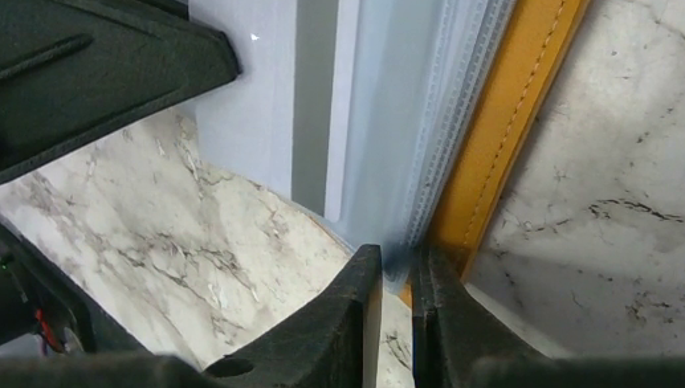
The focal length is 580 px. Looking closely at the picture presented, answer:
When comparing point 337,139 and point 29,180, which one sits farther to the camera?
point 29,180

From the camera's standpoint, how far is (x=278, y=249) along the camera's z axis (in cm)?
21.1

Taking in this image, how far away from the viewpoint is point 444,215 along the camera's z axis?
0.456 ft

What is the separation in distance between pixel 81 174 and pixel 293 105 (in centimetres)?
21.7

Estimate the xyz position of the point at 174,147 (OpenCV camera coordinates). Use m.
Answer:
(-0.067, -0.019, 0.243)

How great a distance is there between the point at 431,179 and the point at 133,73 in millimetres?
85

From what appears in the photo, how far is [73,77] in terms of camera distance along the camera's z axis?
0.527 feet

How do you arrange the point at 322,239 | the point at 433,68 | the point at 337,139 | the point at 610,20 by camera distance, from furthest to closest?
the point at 322,239
the point at 337,139
the point at 433,68
the point at 610,20

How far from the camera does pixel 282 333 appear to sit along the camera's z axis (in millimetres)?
90

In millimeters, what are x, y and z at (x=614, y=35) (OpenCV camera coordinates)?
(50, -29, 99)

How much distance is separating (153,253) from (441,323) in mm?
237

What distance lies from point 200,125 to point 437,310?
124 millimetres

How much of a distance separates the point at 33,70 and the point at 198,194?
9.1 cm

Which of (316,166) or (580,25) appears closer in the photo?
(580,25)

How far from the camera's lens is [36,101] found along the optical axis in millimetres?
164

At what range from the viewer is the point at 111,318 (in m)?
0.393

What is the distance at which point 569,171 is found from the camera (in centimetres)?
11.6

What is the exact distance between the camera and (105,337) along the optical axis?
0.419 meters

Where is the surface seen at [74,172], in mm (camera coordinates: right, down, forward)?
(-147, -12, 342)

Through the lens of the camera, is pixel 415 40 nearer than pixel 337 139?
Yes

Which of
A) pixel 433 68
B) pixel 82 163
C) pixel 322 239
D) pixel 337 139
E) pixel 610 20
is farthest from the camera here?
pixel 82 163

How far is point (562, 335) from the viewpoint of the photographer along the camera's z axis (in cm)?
13.2

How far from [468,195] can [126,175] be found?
20.5cm
